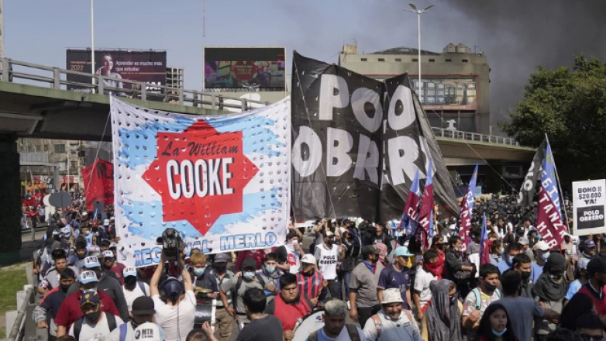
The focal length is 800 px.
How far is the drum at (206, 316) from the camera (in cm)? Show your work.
Endpoints: (198, 303), (198, 327)
Actual size ≈ 22.5 cm
Apparent size = 327 - 303 = 24 px
Distance from the camera = focal length · actual size / apparent size = 800 · 22.5 / 24 = 750.0 cm
